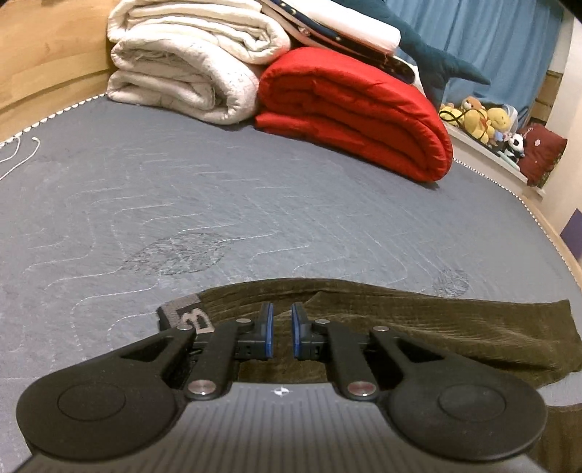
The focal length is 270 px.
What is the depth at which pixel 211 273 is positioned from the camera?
31.2 centimetres

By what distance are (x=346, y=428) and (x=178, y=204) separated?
399mm

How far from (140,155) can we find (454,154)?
1.344m

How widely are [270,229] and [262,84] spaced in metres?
0.455

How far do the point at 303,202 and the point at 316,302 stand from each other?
23.9 centimetres

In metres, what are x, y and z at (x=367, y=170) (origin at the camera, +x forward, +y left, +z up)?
(0.683, -0.226, 0.194)

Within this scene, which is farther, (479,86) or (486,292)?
(479,86)

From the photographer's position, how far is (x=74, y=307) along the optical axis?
221mm

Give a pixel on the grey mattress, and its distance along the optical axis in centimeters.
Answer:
(255, 204), 43.8 centimeters

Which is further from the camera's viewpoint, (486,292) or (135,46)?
(135,46)

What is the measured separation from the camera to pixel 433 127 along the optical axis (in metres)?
0.591

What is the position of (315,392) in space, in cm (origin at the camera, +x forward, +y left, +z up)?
(5.9, -0.8, -3.7)

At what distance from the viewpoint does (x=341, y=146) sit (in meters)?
0.711

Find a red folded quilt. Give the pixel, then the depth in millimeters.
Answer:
(357, 109), 612 millimeters

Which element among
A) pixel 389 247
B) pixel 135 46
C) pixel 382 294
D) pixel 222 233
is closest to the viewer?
pixel 382 294

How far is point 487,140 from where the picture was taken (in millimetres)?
1114

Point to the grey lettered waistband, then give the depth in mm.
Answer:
(186,313), 224 mm

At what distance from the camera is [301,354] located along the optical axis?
0.095 meters

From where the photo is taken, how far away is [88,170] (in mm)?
399

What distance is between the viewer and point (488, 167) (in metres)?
1.090
